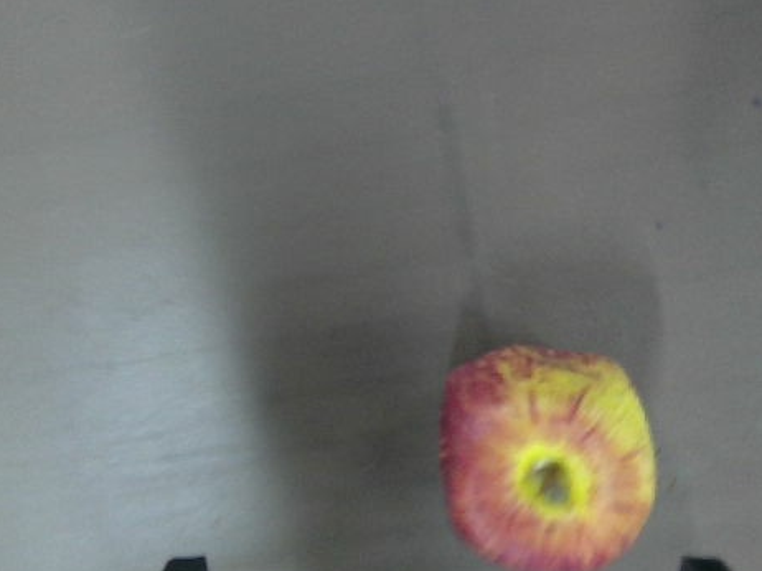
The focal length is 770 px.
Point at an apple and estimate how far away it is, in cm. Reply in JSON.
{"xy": [548, 456], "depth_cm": 21.3}
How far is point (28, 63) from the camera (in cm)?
25.5
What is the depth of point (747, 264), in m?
0.261
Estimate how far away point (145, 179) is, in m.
0.263
